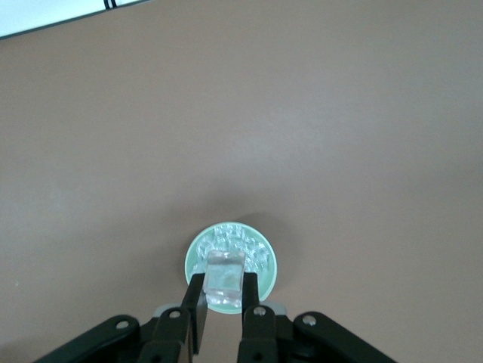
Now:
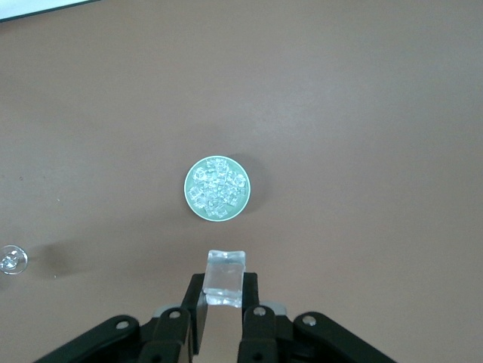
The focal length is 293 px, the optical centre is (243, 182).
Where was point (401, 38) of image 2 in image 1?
[467, 51]
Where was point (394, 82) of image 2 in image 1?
[460, 110]
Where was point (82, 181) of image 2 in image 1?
[48, 257]
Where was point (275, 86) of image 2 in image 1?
[302, 122]
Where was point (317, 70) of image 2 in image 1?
[356, 99]
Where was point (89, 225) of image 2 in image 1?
[58, 317]
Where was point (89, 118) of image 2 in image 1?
[56, 174]
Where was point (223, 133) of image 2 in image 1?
[234, 187]
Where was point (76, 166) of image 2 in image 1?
[40, 238]
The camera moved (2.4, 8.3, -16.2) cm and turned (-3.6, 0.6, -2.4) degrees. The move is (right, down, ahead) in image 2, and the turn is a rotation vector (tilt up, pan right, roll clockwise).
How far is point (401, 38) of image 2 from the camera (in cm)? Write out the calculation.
Match in image 1: (467, 51)
Lens distortion: small
Corrected for the turn = (467, 51) rotated by (3.6, -0.6, 2.4) degrees = (474, 39)
Disparity in x = 474 − 401 = 73 px
Pixels from centre = 474 − 243 = 231 px
Depth = (focal length × move right − pixels from centre × move ahead) / disparity = (293 × 2.4 − 231 × (-16.2)) / 73 = (703.2 − (-3742.2)) / 73 = 4445.4 / 73 = 60.9 cm
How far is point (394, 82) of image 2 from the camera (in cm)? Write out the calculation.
Match in image 1: (460, 110)
Lens distortion: small
Corrected for the turn = (460, 110) rotated by (3.6, -0.6, 2.4) degrees = (462, 100)
Disparity in x = 462 − 394 = 68 px
Pixels from centre = 462 − 243 = 219 px
Depth = (focal length × move right − pixels from centre × move ahead) / disparity = (293 × 2.4 − 219 × (-16.2)) / 68 = (703.2 − (-3547.8)) / 68 = 4251 / 68 = 62.5 cm
